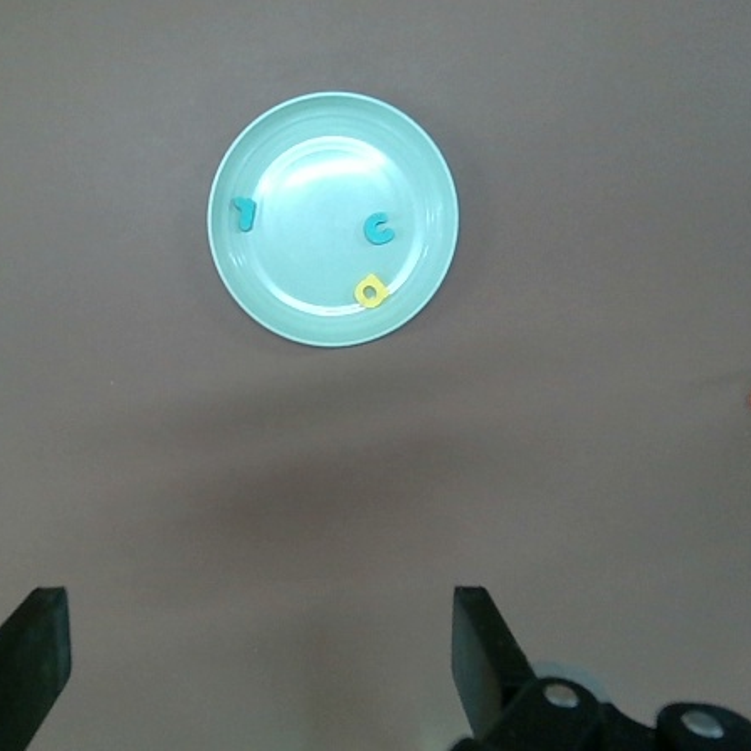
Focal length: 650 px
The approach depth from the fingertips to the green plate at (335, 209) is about 38.1 cm.
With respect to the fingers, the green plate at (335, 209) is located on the right.
